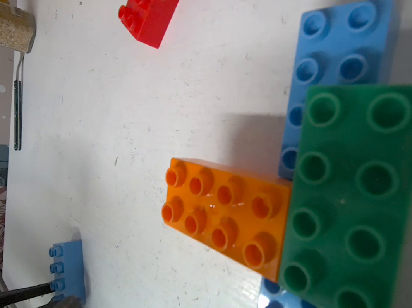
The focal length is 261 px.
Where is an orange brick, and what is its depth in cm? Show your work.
Pixel: (227, 212)
Edges: (216, 250), (235, 170)
Size in the image = sqrt((235 - 216)^2 + (250 - 170)^2) = 82 px
Real size: about 3.0 cm
Depth = focal length * real size / size in the image = 261 * 3.0 / 82 = 9.5 cm
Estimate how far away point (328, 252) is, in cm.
7.4
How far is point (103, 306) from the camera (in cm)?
25.0
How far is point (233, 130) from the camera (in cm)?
15.0
